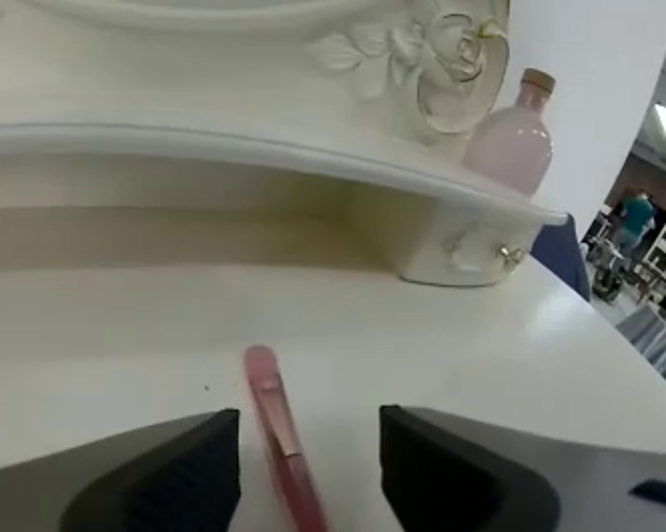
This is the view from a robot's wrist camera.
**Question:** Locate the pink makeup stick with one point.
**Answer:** (291, 478)

